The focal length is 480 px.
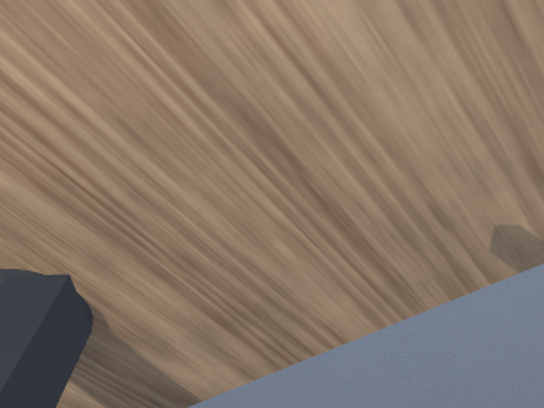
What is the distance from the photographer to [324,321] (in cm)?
38.0

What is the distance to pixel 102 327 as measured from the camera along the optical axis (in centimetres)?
40.8

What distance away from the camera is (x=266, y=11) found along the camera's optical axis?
0.231m

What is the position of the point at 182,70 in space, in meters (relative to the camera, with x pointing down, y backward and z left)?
(-0.071, -0.257, 0.047)

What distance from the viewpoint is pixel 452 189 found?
11.34 inches

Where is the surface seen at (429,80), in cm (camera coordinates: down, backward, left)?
(-6.5, -24.4, -8.4)

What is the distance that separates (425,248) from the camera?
322 millimetres

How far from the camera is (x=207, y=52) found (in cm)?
24.8

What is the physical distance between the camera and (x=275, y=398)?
1.770m

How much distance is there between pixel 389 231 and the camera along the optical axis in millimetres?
315

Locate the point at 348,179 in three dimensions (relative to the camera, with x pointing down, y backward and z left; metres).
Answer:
(-0.015, -0.291, -0.047)

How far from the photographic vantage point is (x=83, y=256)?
356mm
